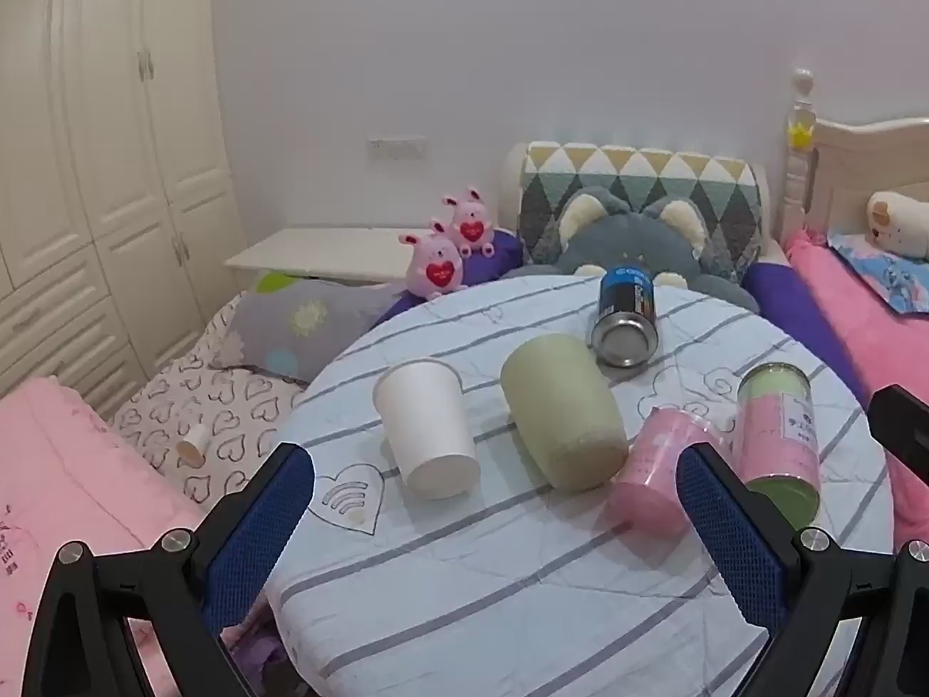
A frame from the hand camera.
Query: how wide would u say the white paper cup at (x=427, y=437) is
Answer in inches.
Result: Approximately 2.4 in.
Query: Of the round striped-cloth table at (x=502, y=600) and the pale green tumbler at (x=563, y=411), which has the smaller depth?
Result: Closer: the round striped-cloth table
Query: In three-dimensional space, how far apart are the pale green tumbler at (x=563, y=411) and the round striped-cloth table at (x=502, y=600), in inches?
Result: Somewhere around 5.3 in.
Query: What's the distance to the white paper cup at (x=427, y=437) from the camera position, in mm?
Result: The camera is 286 mm from the white paper cup at (x=427, y=437).
